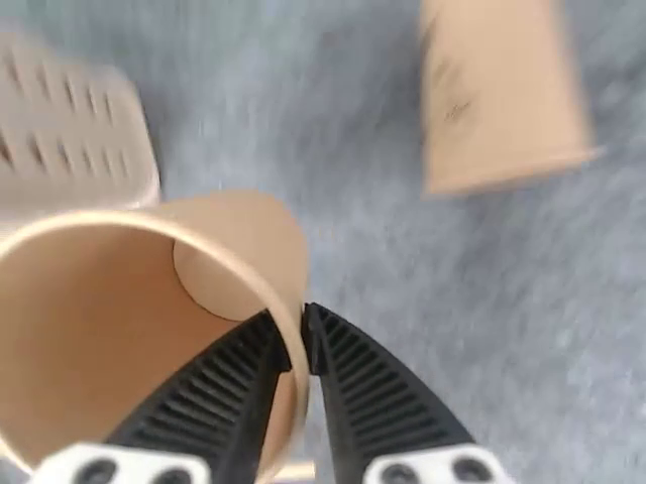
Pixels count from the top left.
- the spot at (468,102) range from camera: 186 mm
- the spot at (564,239) camera depth: 249 mm
- the spot at (340,175) depth from viewpoint: 246 mm
- the spot at (521,264) depth: 252 mm
